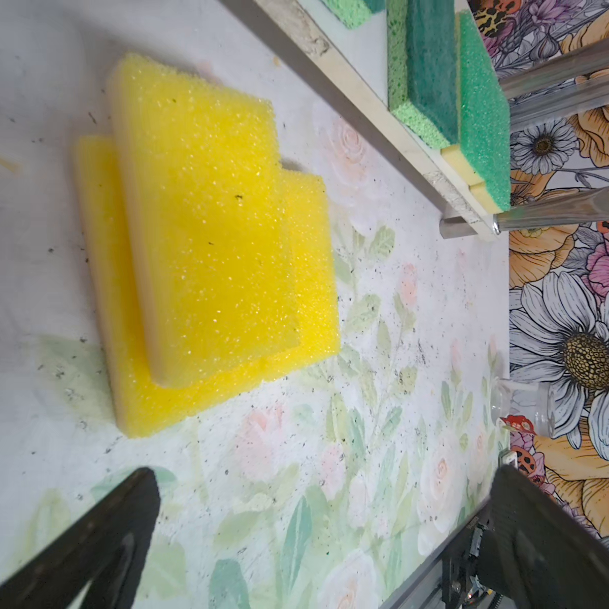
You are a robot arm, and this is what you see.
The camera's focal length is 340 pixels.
(1) Held up as a printed transparency and seen from its reverse side, which side of the green sponge located at [421, 47] would the yellow sponge located at [195, 134] be on, left or right?
a) right
b) left
Solution: a)
(2) From the camera's view, which side of the gripper, right or left, is opposite the side the green sponge located at [421, 47] is on?
a) left
b) right
Solution: a)
(3) Could a small leftward step, from the camera's view, help line the gripper up with the yellow sponge located at [195, 134]?
a) no
b) yes
Solution: b)
(4) If the gripper always grabs whichever remaining object is closest to the camera, would it grab the green sponge located at [421, 47] later than the yellow sponge located at [195, 134]?
a) yes
b) no
Solution: a)
